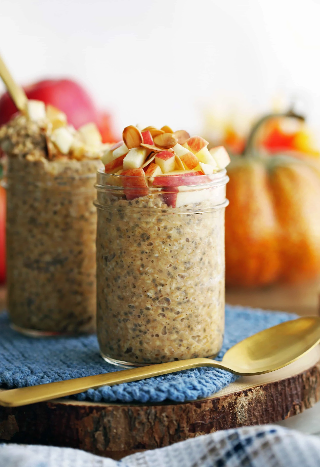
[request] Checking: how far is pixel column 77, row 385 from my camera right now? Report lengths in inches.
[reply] 17.4 inches
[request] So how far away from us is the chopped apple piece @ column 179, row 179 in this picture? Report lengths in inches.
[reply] 18.0 inches
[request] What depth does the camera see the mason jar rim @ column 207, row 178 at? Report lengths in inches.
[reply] 18.4 inches
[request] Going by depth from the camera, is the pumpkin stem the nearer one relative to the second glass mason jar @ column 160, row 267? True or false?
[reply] False
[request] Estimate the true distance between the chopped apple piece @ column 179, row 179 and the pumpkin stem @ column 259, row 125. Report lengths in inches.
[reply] 11.1 inches
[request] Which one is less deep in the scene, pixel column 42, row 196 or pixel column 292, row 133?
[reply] Pixel column 42, row 196
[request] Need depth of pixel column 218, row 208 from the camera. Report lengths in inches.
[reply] 18.8 inches
